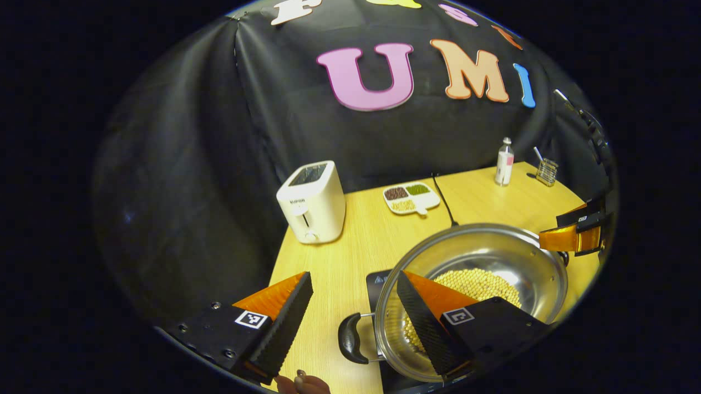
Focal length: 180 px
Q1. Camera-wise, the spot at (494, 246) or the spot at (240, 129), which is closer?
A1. The spot at (494, 246).

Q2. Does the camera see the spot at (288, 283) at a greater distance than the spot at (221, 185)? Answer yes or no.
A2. No.

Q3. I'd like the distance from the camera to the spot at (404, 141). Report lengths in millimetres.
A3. 571 mm.

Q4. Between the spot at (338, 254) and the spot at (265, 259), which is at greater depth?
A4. The spot at (265, 259).

